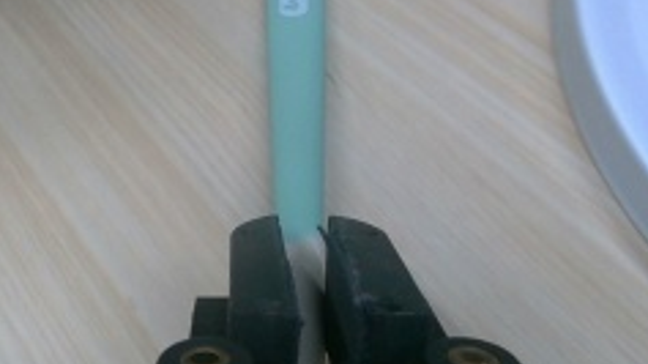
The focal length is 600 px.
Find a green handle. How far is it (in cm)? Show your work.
Pixel: (296, 80)
Edges: (269, 81), (327, 79)
Span in the image = sqrt((327 - 269)**2 + (81 - 79)**2) = 58 px
True span ~ 1.2 cm
Distance = focal length * true span / span in the image = 600 * 1.2 / 58 = 12.4 cm
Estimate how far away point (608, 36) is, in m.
0.14
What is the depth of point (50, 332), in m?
0.13
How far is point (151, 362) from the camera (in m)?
0.12
